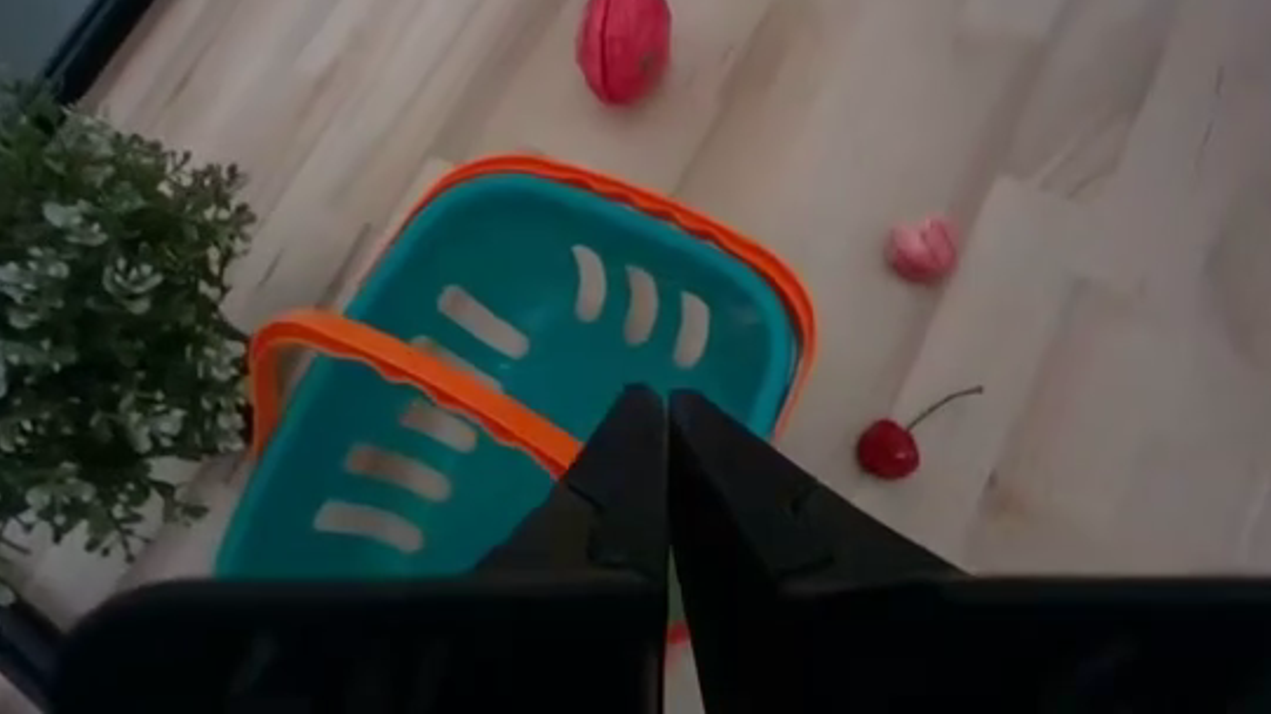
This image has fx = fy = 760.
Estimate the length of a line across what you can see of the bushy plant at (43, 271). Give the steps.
Actual size ≈ 14.7 cm
Edges: (43, 95), (43, 524)
Size in the image = 524 - 95 = 429 px
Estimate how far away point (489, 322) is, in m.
0.367
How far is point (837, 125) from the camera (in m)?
0.387
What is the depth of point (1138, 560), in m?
0.307
